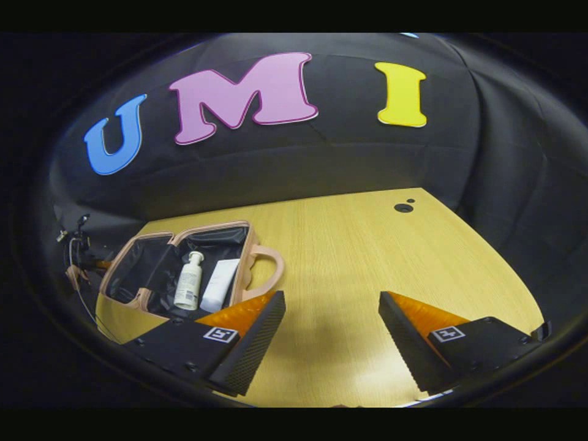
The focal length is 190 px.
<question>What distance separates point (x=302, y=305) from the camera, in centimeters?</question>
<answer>Around 26.8 cm.</answer>
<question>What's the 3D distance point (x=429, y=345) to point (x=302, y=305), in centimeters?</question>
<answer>Around 24.3 cm.</answer>
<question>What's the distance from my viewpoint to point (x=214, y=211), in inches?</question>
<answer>Around 24.3 in.</answer>
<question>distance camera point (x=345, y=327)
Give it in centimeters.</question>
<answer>Around 22.0 cm.</answer>
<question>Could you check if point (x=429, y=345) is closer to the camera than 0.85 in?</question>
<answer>Nope.</answer>
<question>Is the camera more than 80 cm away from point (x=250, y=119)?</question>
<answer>Nope.</answer>
